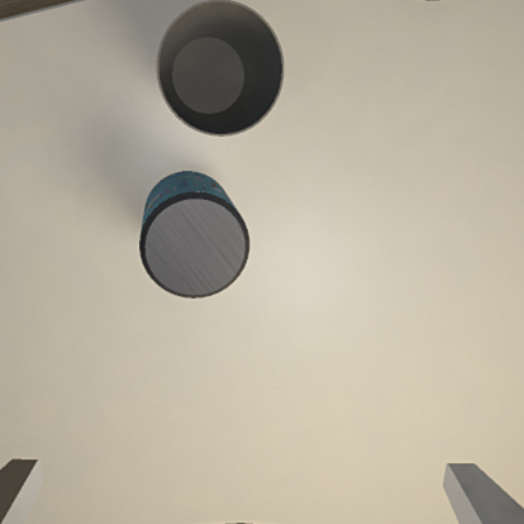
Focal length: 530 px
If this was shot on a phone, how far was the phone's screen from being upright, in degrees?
around 70°

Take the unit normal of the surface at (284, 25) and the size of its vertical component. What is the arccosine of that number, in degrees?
around 0°

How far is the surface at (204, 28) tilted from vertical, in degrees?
around 11°

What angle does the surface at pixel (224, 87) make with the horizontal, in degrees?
around 0°

